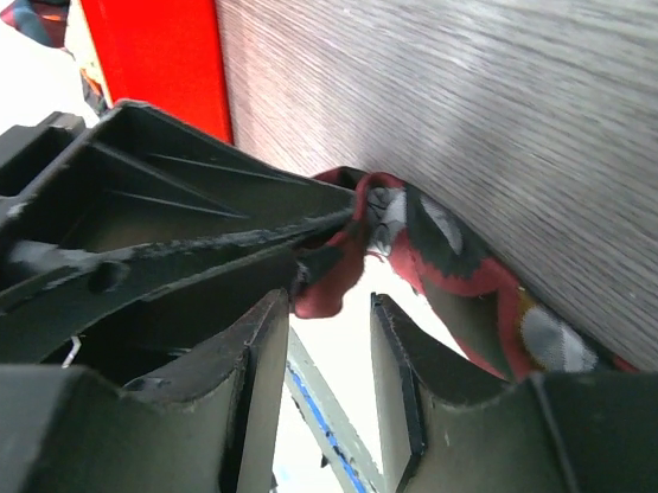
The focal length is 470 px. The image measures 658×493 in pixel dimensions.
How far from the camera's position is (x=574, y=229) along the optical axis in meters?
0.10

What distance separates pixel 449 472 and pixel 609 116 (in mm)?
75

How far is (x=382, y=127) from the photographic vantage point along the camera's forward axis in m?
0.16

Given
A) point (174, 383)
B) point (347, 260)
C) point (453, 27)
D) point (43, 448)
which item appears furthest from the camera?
point (347, 260)

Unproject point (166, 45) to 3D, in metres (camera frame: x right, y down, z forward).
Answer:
(-0.099, -0.122, 0.281)

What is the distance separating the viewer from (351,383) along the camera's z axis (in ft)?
0.92

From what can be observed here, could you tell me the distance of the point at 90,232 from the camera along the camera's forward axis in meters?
0.13

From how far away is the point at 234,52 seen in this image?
28.6cm

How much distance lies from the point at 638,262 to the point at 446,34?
74 mm

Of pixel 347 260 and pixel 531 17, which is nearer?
pixel 531 17

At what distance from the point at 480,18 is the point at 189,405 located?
0.353 feet

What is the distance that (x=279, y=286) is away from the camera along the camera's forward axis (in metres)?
0.15

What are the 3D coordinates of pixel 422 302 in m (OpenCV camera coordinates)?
(0.036, 0.021, 0.177)

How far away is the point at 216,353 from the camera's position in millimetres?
91

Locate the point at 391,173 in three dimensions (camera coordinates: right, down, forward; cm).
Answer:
(2.3, -2.6, 16.8)

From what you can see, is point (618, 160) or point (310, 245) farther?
point (310, 245)

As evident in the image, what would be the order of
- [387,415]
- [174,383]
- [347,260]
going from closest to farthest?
[174,383], [387,415], [347,260]

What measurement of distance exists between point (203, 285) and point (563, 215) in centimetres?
11.3

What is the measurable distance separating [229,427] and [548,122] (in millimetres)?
90

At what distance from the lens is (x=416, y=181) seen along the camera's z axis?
156mm

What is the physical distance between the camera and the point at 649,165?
86 mm

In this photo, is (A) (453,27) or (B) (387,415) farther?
(A) (453,27)

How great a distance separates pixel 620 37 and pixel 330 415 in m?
0.32
